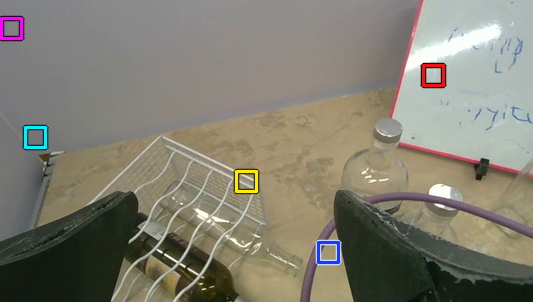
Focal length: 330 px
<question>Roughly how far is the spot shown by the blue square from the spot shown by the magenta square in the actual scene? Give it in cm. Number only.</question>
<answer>66.7</answer>
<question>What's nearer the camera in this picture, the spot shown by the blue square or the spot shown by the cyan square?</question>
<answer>spot shown by the blue square</answer>
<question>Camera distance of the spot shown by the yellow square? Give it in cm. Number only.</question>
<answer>49.9</answer>
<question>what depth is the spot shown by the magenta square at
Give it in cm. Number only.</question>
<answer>54.6</answer>
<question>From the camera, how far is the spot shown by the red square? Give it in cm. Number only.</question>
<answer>63.5</answer>
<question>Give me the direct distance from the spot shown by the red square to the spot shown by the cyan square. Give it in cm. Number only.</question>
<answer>84.8</answer>
